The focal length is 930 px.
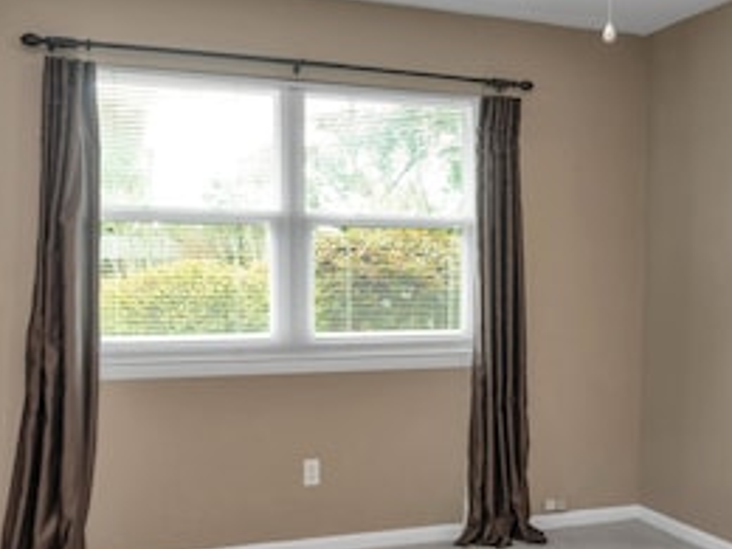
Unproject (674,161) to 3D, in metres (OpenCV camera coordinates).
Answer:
(1.54, -0.56, 4.42)

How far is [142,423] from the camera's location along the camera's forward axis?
4124mm

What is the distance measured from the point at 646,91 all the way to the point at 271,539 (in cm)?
284

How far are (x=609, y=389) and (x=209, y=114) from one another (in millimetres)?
2379

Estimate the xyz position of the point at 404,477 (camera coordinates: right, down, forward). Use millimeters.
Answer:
(199, 950, 4436)

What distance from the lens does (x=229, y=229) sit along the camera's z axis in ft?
13.8

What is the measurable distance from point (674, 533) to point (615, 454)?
50 cm

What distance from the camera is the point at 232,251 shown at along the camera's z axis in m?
4.22

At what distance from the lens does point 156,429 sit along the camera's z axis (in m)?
4.14

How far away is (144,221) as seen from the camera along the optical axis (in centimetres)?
411

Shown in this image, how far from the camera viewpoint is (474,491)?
14.4 feet

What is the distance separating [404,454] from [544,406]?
2.46 feet

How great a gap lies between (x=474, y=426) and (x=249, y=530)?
109 cm

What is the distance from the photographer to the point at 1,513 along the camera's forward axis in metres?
4.00

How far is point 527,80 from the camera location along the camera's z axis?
176 inches

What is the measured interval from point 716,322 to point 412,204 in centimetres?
154

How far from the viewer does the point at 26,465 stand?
3.87 metres

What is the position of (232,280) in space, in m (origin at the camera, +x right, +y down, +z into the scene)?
(-0.56, 0.02, 4.23)
